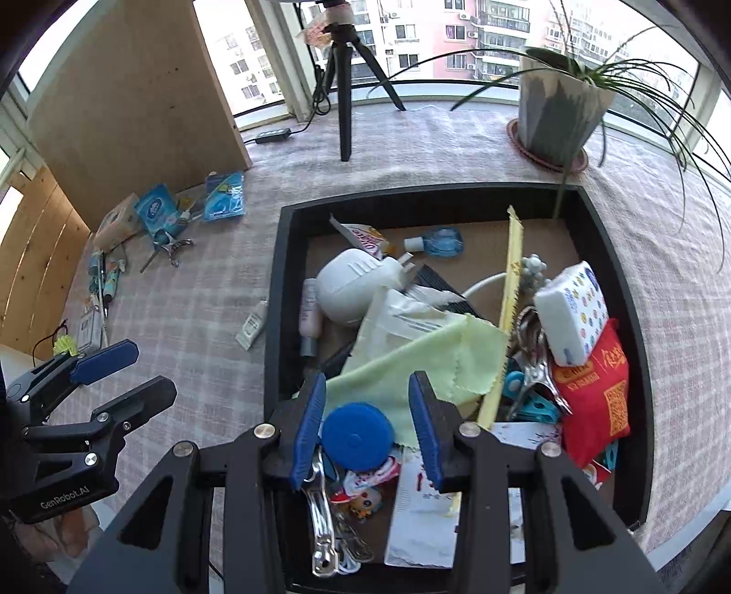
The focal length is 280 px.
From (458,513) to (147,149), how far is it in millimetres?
607

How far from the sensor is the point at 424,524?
146mm

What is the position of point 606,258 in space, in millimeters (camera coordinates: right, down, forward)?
(224, -43, 189)

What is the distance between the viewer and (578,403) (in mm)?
139

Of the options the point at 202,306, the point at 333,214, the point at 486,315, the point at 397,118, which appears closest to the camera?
the point at 486,315

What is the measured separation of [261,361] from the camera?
25.1 cm

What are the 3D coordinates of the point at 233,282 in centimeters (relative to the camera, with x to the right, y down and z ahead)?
(-14.9, -2.4, 29.0)

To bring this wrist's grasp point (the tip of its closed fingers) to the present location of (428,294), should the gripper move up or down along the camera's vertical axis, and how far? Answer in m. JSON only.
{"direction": "up", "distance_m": 0.043}

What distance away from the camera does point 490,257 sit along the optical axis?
0.25 meters

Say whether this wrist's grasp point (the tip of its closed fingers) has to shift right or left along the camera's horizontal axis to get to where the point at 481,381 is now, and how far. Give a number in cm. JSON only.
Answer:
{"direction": "right", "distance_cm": 7.2}

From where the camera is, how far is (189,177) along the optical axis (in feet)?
1.21

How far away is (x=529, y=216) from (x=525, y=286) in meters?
0.11

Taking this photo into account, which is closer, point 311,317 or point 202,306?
point 311,317

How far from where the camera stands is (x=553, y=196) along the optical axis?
0.747 ft

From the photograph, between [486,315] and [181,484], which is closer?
[181,484]

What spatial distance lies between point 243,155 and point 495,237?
36.2 cm

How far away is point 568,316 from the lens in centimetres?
13.8

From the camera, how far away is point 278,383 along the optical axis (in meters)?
0.19

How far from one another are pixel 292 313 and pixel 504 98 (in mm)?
480

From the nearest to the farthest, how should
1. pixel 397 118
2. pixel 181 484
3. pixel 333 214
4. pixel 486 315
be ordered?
pixel 181 484
pixel 486 315
pixel 333 214
pixel 397 118

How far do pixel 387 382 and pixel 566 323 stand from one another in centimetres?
12.0

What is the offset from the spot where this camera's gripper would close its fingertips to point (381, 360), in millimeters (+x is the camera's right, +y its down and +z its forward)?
(9, -1, 44)

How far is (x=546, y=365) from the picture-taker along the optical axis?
15.7cm

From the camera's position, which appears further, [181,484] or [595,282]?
[595,282]

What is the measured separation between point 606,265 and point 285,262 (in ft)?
0.97

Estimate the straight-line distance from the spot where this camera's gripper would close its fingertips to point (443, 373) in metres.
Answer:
0.06

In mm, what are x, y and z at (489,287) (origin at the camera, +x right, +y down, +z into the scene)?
(111, -15, 238)
